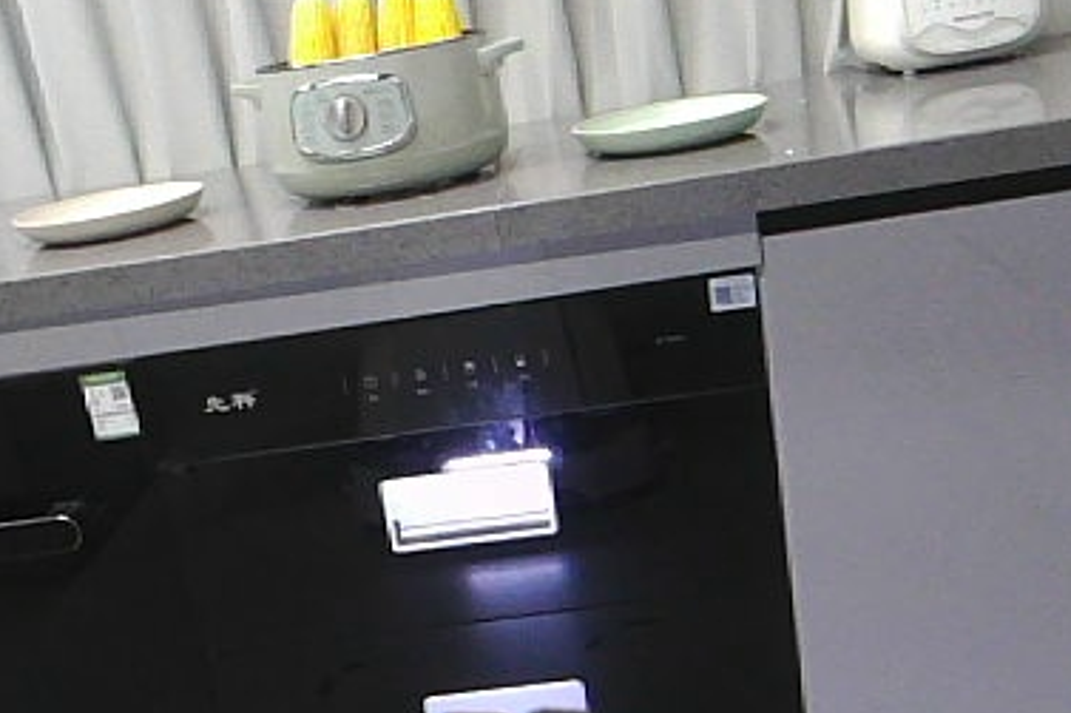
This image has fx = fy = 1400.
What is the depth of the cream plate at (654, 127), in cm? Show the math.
Actual size: about 17.6 cm
Edges: (579, 141), (761, 108)
Apparent size = sqrt((761 - 579)^2 + (141 - 108)^2) = 185 px
Depth = focal length * actual size / apparent size = 1400 * 17.6 / 185 = 133.2 cm
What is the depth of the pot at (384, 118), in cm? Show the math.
Actual size: about 23.7 cm
Edges: (263, 140), (501, 99)
Apparent size = sqrt((501 - 263)^2 + (140 - 99)^2) = 242 px
Depth = focal length * actual size / apparent size = 1400 * 23.7 / 242 = 137.1 cm
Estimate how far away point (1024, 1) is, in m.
1.542
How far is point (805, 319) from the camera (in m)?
1.254
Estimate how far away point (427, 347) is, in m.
1.286
